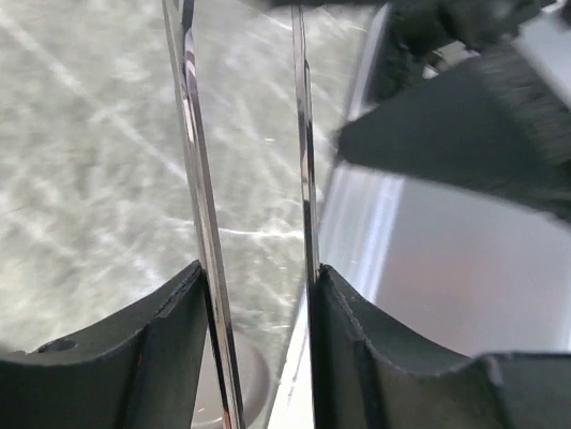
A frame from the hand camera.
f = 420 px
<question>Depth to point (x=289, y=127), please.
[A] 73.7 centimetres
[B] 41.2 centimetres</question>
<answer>[B]</answer>
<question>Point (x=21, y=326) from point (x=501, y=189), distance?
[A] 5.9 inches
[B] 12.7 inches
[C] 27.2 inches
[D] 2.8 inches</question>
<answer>[B]</answer>
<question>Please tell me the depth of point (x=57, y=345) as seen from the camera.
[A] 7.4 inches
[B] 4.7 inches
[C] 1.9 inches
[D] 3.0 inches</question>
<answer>[D]</answer>
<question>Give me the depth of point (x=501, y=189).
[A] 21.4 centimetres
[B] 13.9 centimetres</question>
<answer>[B]</answer>
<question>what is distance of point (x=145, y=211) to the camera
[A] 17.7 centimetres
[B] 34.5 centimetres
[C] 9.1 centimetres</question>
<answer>[B]</answer>
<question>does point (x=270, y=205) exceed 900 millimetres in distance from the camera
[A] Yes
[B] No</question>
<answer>[B]</answer>
